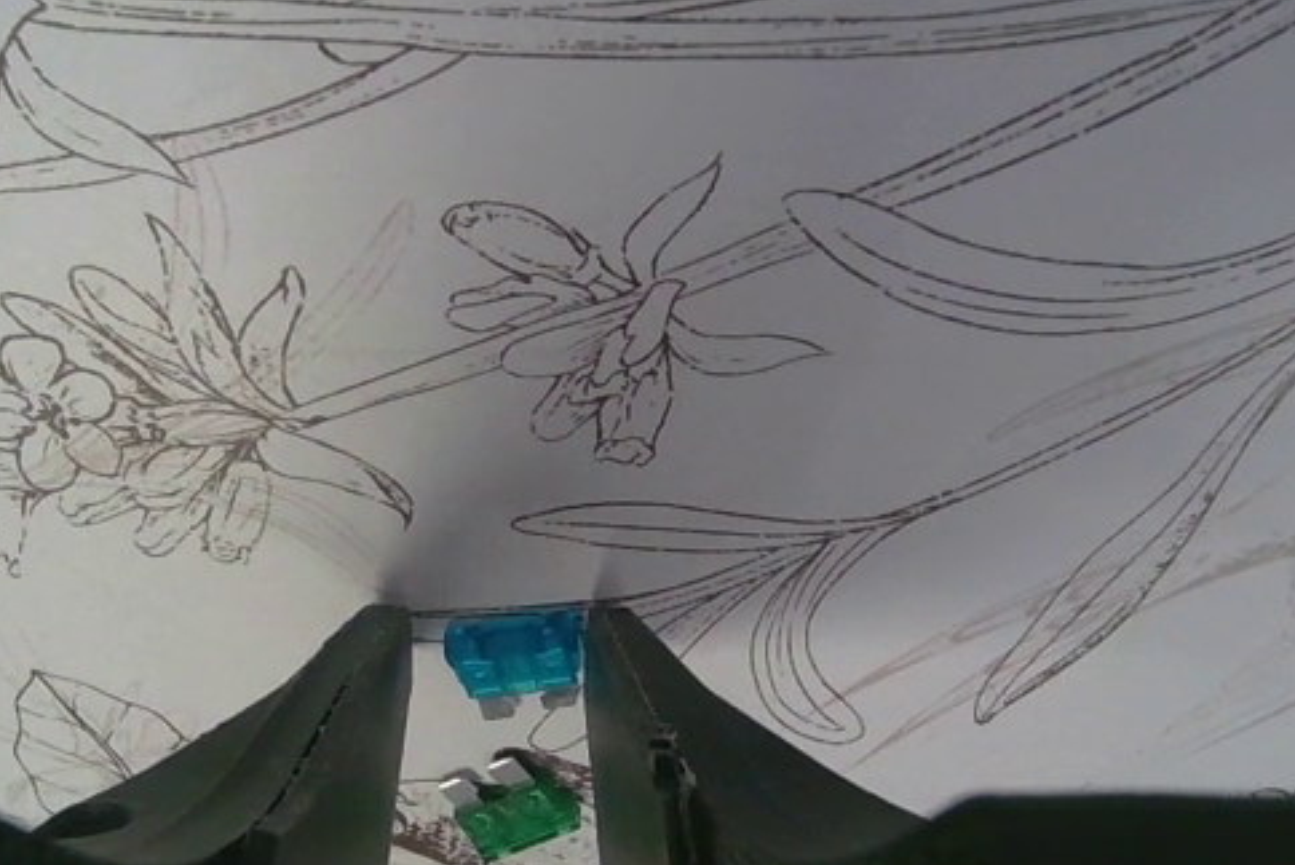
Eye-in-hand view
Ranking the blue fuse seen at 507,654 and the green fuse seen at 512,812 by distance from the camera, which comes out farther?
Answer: The green fuse lies farther out.
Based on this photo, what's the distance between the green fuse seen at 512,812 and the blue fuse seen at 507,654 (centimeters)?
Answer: 4 cm or so.
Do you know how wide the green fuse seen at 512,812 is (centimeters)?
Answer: 2 cm
